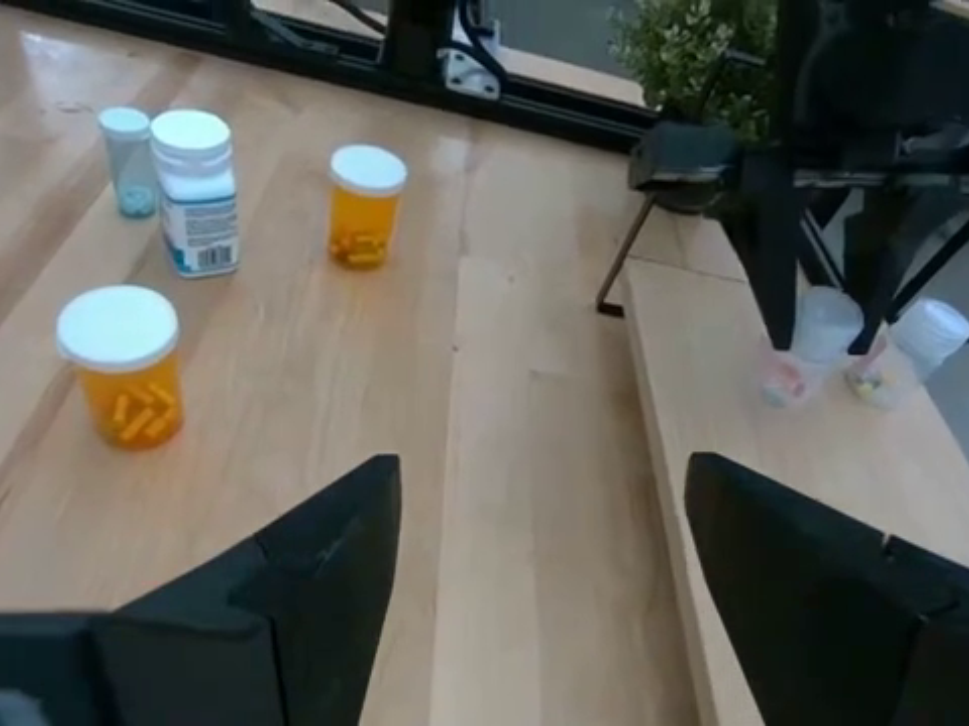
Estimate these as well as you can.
Prompt: Find the distance between the orange pill bottle seen at (116, 329) and the camera.
Response: approximately 26.6 cm

Prompt: Sideways adjustment for the orange pill bottle seen at (116, 329)?
Response: 16.0 cm left

